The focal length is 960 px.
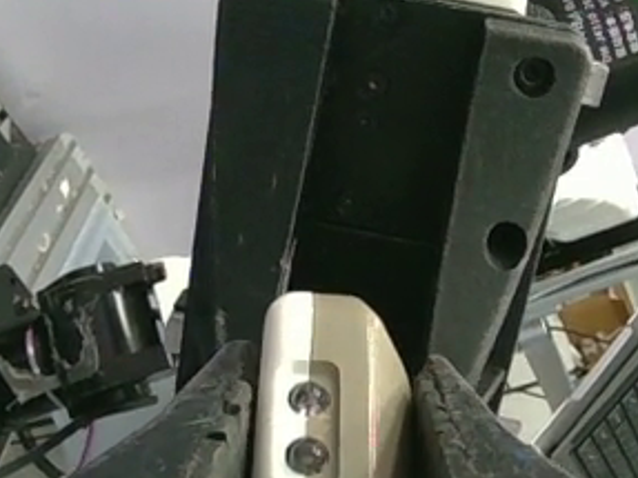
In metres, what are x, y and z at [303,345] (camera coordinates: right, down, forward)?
(-0.002, 0.014, 0.129)

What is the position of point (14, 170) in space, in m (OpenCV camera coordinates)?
(-0.240, -0.054, 0.767)

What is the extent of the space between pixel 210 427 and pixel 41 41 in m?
0.743

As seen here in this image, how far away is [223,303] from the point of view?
0.183 m

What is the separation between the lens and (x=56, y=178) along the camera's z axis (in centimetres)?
81.6

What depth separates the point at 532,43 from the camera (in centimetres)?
18.3

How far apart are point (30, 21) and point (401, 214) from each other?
66.6 centimetres

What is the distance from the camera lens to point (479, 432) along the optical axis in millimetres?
117

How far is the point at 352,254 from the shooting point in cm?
20.0

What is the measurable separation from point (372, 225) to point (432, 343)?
0.104 ft

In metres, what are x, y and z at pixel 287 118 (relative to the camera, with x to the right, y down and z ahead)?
(-0.006, -0.023, 0.185)

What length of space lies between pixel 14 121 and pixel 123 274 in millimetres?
348

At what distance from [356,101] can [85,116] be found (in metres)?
0.680

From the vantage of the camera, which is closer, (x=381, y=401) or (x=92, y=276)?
(x=381, y=401)

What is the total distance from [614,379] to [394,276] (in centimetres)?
66.2

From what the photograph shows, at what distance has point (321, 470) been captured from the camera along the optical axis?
12.0cm

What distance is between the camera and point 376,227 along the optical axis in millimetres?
200

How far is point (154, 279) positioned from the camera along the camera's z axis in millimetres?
566

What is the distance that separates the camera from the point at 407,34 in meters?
0.194
